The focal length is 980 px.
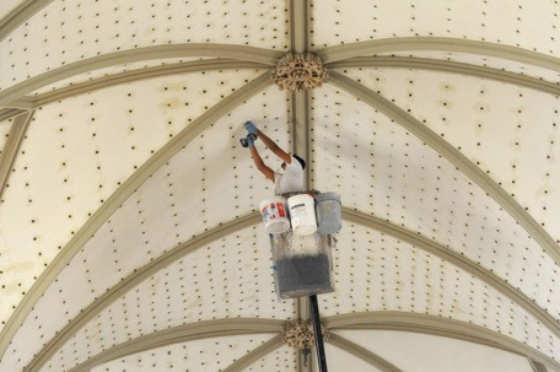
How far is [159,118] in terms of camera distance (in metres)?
11.3

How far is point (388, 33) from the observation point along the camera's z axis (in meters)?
10.6

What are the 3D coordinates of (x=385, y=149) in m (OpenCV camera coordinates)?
(1.29, -0.45, 11.96)

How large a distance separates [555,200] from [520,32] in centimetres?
250

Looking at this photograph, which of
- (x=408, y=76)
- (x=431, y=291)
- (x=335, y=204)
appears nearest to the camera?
(x=335, y=204)

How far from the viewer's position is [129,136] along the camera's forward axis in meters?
11.3

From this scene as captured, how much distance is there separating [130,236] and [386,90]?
11.8 feet

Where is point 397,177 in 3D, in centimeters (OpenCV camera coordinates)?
(147, -11, 1224)

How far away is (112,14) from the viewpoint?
32.1 feet

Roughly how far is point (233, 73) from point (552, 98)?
3.55m

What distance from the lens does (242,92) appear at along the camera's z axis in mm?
11343

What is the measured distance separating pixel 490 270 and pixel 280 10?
14.5 feet

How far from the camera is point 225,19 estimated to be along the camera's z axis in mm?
10485

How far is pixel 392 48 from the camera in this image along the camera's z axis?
10.7 metres

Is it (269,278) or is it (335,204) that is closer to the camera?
(335,204)

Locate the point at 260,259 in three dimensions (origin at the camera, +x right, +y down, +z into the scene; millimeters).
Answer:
(-269, 1042, 13793)

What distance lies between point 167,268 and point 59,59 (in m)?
3.99

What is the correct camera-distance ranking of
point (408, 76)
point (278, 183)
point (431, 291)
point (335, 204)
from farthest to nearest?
point (431, 291)
point (408, 76)
point (278, 183)
point (335, 204)

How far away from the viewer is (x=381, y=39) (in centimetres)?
1070

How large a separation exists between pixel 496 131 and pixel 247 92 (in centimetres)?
292

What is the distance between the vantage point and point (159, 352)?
14311mm

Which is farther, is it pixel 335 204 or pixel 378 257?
pixel 378 257

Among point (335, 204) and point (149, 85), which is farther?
point (149, 85)
